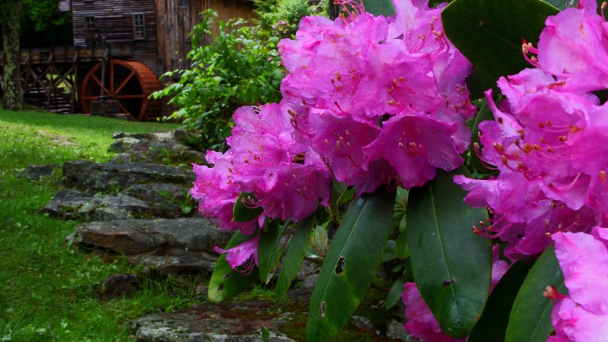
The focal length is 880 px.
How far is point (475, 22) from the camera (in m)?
0.657
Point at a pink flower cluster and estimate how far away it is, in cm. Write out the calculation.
Pixel: (344, 118)
Opposite edges: (204, 214), (449, 45)
Apparent span = √((449 - 204)² + (214 - 45)²) = 298 px
Actual span ≈ 24.5 cm
Distance = focal length × actual span / apparent span = 880 × 24.5 / 298 = 72.3 cm
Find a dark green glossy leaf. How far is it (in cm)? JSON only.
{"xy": [530, 319], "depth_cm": 60.7}
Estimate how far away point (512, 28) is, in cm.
65.6
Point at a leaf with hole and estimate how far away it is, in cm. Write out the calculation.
Pixel: (448, 253)
Opposite edges: (439, 171), (465, 336)
Apparent span = √((465 - 439)² + (336 - 171)²) = 167 px
Actual span ≈ 13.2 cm
Distance = focal length × actual span / apparent span = 880 × 13.2 / 167 = 69.6 cm
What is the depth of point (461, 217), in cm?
70.4
